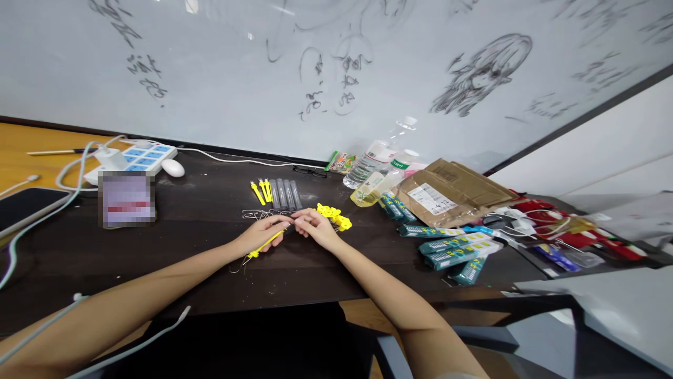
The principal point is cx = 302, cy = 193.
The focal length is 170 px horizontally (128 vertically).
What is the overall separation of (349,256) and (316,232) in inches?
3.37

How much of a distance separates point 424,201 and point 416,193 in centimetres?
4.1

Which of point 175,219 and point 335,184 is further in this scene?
point 335,184

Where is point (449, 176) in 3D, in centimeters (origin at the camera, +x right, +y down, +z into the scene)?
(44.1, -6.6, 51.4)

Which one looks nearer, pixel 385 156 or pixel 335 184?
pixel 385 156

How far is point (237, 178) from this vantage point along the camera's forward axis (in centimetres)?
51.2

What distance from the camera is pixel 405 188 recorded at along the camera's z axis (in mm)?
613

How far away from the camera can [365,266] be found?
318mm

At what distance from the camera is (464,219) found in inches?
20.12

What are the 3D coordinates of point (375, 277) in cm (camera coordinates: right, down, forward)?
(13.1, 19.7, 30.6)

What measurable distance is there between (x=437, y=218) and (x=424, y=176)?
18.2 cm

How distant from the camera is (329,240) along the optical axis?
0.34 metres

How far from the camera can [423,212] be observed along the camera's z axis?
1.854 feet

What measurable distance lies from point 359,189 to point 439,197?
0.864ft

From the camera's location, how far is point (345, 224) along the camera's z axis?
43.7 cm

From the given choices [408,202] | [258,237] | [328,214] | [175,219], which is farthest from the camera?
[408,202]

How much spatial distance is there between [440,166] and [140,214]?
31.30 inches

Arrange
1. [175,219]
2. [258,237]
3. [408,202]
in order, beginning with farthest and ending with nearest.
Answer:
[408,202], [175,219], [258,237]

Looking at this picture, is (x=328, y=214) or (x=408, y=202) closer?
(x=328, y=214)

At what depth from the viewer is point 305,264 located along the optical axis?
0.37 metres

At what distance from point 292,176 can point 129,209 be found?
1.364 feet

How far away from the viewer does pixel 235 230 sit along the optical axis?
1.250ft

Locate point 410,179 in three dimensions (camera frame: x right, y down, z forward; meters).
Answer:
(0.378, -0.066, 0.600)
